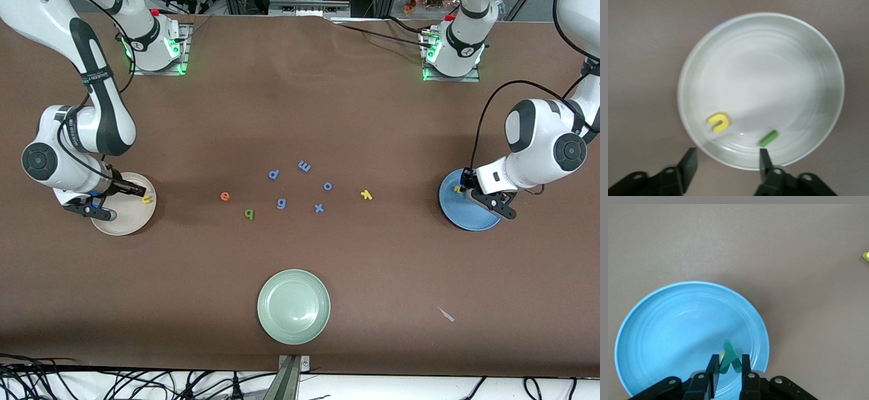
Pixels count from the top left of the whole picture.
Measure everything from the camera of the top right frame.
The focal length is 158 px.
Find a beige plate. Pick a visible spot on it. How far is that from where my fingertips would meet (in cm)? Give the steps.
Where the fingertips would meet: at (729, 156), depth ≈ 16.4 cm
Beige plate: at (771, 73), depth ≈ 19.9 cm
Forward = object depth − fingertip depth = 19.9 − 16.4 = 3.5 cm
Right of the fingertips ≈ 5.1 cm
Down from the fingertips ≈ -9.1 cm
Distance = √(forward² + right² + down²) = √(3.5² + 5.1² + (-9.1)²) = 11.0 cm
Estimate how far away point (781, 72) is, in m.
0.20
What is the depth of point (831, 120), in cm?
20.2
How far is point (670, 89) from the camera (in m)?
0.21
